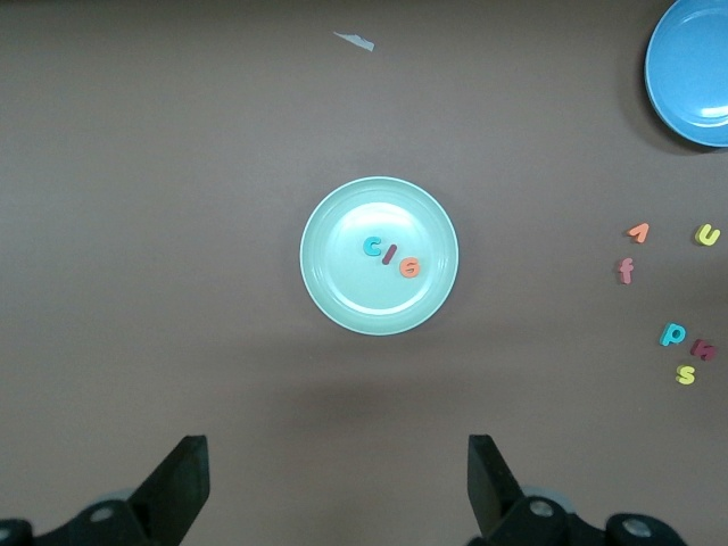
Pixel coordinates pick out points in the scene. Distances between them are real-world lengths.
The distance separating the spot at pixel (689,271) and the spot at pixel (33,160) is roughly 0.86 meters.
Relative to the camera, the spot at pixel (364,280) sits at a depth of 0.57 meters.
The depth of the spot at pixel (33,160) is 0.56 meters.
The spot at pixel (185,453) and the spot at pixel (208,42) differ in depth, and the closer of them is the spot at pixel (185,453).
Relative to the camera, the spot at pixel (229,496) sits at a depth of 0.60 meters.
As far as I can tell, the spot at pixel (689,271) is 0.57 meters from the camera.
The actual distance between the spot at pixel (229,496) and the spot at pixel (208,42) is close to 0.60 meters.
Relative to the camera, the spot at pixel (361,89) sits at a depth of 0.55 meters.
